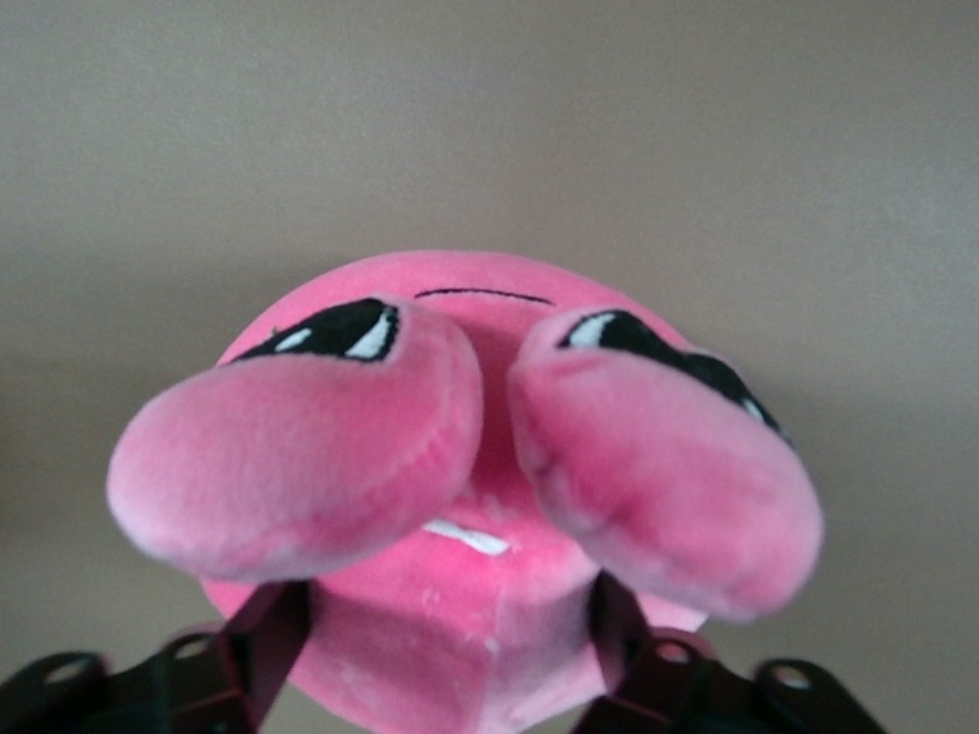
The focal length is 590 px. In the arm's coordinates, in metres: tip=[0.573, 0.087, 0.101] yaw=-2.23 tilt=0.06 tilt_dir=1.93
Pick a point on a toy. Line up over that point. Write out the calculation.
Toy: pixel (439, 436)
Where the gripper would land: (454, 584)
Gap right in the image ≈ 0.004 m
Gap up in the image ≈ 0.059 m
Image right, in the arm's axes = (cos(yaw), sin(yaw)) = (cos(-2.23), sin(-2.23)) = (-0.612, -0.790)
Image up, in the arm's axes = (-sin(yaw), cos(yaw)) = (0.790, -0.612)
Move = gap right * image right + gap up * image up = 0.004 * (-0.612, -0.790) + 0.059 * (0.790, -0.612) = (0.044, -0.039) m
New position = tip + move = (0.573, 0.087) + (0.044, -0.039) = (0.617, 0.048) m
Length of the move = sqrt(0.044^2 + (-0.039)^2) = 0.059 m
Already lined up (within 0.02 m)? 0.059 >= 0.02, so no
